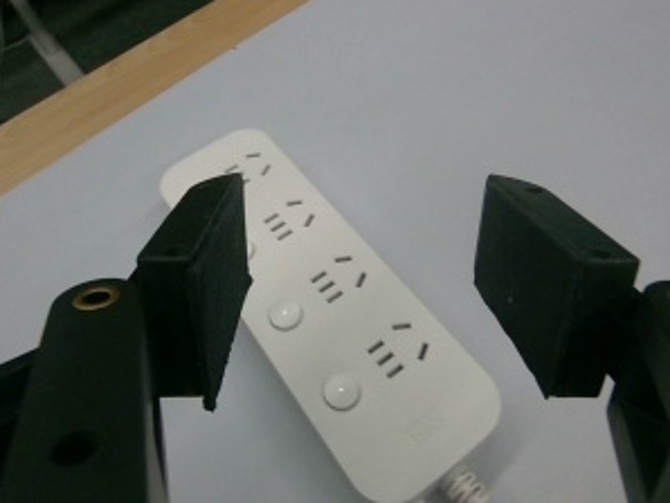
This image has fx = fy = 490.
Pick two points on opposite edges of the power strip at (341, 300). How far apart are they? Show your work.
Actual size ≈ 6.5 cm
Edges: (266, 352), (389, 269)
Size in the image = sqrt((389 - 266)^2 + (352 - 269)^2) = 148 px
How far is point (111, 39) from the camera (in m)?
1.517
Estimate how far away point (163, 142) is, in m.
0.327
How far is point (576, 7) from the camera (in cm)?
35.5
